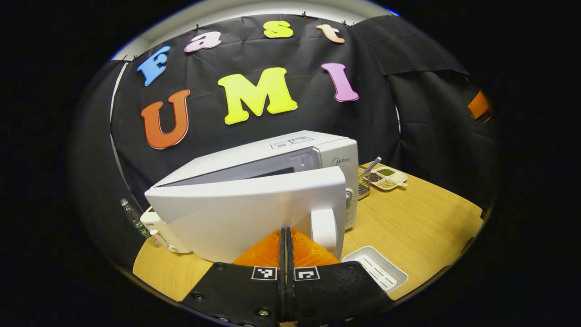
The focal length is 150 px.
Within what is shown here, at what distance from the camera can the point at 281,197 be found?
0.126 metres

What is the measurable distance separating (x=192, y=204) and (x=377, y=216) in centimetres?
39.2

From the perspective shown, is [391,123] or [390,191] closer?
[390,191]

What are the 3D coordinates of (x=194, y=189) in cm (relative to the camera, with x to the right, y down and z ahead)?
(-11.0, 3.2, 14.1)

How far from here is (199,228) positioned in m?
0.157

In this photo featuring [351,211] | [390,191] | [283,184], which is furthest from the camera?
[390,191]

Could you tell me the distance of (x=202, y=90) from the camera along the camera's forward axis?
506 mm

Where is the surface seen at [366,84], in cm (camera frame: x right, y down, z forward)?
(45.5, -53.3, 63.5)

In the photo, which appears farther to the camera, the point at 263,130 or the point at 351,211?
the point at 263,130

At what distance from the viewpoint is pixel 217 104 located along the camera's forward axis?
21.65 inches

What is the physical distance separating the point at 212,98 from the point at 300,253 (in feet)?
2.336

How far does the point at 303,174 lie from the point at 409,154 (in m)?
0.932

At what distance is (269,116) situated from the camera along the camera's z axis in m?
0.636

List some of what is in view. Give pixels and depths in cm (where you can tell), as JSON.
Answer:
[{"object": "wooden table", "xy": [422, 218]}, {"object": "door handle", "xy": [323, 227], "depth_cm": 11.5}]

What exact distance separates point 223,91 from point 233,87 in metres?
0.051

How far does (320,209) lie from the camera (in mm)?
132

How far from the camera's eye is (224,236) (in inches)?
6.20

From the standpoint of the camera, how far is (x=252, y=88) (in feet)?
1.911
